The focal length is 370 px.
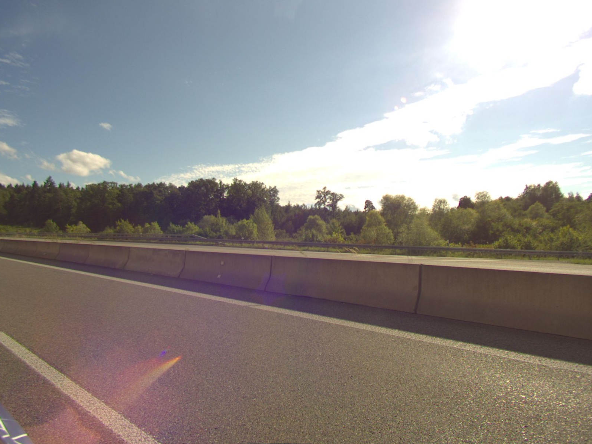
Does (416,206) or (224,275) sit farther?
(416,206)

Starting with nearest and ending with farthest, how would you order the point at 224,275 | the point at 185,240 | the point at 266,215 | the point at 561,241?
the point at 224,275 → the point at 561,241 → the point at 185,240 → the point at 266,215

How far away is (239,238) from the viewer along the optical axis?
44023 millimetres

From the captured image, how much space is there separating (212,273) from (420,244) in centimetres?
2680

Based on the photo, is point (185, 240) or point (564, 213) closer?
point (185, 240)

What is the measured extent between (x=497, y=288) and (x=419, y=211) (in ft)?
140

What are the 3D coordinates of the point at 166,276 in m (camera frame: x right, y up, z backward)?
(-3.85, -1.57, -10.83)

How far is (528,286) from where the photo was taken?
213 inches

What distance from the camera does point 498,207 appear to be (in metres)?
54.6

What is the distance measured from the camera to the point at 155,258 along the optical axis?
464 inches

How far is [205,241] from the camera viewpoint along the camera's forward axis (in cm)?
4180

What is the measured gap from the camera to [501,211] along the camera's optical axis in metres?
54.9

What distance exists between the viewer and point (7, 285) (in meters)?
9.52

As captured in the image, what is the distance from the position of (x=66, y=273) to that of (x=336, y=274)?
32.0 feet

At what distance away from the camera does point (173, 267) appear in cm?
1105

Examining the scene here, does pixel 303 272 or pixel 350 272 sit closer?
pixel 350 272

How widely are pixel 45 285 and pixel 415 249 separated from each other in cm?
2658

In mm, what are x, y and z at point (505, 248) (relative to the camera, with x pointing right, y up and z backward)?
(17718, -2145, -31947)

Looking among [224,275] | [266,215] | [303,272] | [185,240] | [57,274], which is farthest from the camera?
[266,215]

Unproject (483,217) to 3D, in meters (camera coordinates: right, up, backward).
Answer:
(23.05, 0.63, -46.46)

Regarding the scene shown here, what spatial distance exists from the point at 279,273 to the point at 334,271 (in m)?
1.45

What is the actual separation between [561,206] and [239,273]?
5958 centimetres

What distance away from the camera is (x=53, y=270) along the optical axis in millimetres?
12843
